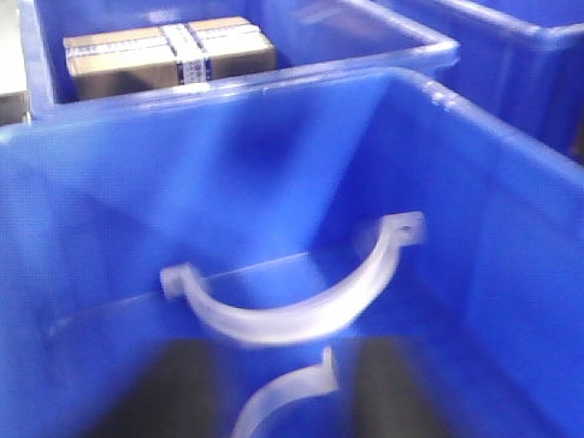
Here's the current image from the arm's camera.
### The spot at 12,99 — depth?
It's about 77.6 cm away.

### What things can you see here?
I can see blue plastic bins, a taped brown cardboard box, two curved white pieces and blurry dark gripper fingers at the bottom.

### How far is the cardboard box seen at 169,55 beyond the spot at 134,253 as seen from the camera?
Depth difference is 26.1 cm.

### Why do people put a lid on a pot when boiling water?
A lid traps heat and steam, so the water boils sooner and less energy is wasted.

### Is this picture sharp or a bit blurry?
A bit blurry

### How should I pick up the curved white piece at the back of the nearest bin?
Grip it gently across its thin curved band and lift it straight up, clear of the bin walls.

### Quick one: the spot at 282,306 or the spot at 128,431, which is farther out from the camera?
It would be the spot at 282,306.

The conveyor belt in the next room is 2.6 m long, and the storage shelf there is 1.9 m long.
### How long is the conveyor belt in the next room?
2.6 m

